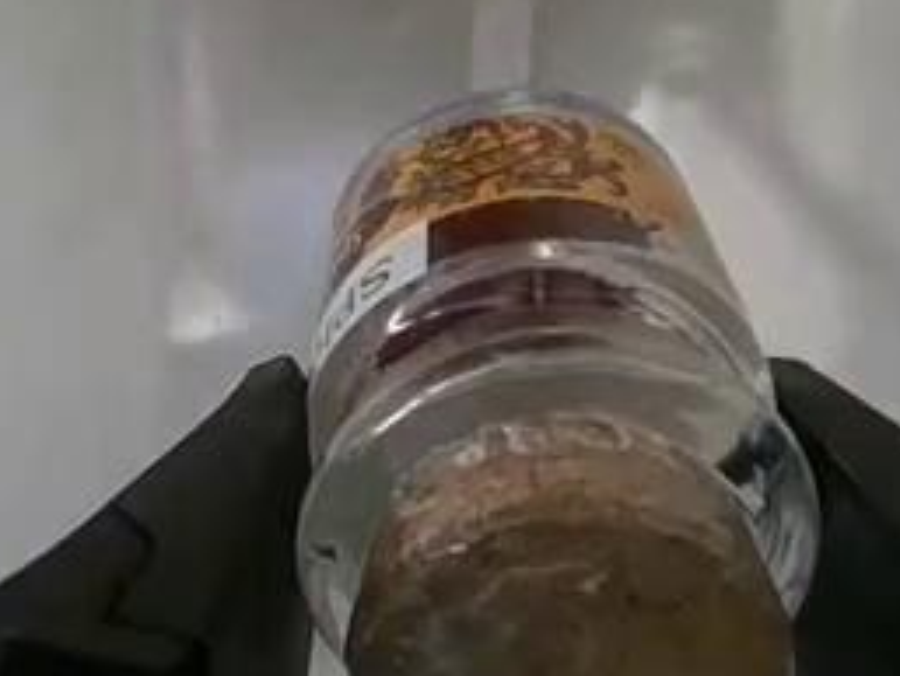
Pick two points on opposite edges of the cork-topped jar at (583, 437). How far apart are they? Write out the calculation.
True size ≈ 3.8 cm
Opposite edges: (297, 548), (764, 367)
Size in pixels = √((764 - 297)² + (548 - 367)²) = 501 px
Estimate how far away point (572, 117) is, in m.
0.113
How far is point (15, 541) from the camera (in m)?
0.206
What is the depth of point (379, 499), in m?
0.081
